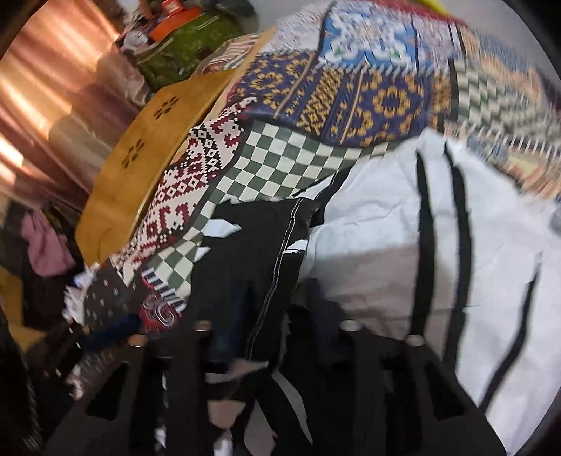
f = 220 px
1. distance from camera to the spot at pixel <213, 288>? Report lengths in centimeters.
12.1 centimeters
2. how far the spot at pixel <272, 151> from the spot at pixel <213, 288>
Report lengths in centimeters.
14.5 centimeters
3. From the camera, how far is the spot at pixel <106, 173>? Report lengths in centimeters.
41.2 centimeters
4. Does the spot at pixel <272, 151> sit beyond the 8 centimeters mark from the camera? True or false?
True
